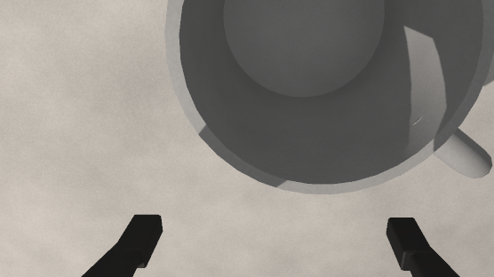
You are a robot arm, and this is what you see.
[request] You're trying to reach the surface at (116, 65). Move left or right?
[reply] left
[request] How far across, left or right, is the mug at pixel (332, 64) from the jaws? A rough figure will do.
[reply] 1 inch to the right
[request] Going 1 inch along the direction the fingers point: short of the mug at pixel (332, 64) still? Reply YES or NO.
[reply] YES
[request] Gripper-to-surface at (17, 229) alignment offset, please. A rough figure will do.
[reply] 5 inches to the left and 2 inches down
